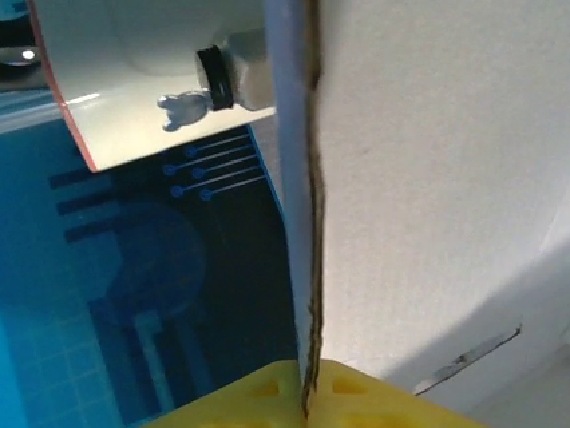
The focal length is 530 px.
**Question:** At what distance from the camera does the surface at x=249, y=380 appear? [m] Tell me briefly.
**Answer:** 0.083 m, roughly.

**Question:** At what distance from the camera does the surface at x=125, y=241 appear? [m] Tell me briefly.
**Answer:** 0.767 m, roughly.

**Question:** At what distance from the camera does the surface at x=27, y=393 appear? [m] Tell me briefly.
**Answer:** 0.699 m, roughly.

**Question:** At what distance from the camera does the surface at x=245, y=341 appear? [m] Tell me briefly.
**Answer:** 0.756 m, roughly.

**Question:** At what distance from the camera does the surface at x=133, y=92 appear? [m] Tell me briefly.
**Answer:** 0.367 m, roughly.

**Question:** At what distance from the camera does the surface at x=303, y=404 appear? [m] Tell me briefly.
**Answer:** 0.074 m, roughly.

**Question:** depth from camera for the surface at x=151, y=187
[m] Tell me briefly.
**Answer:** 0.793 m or so.

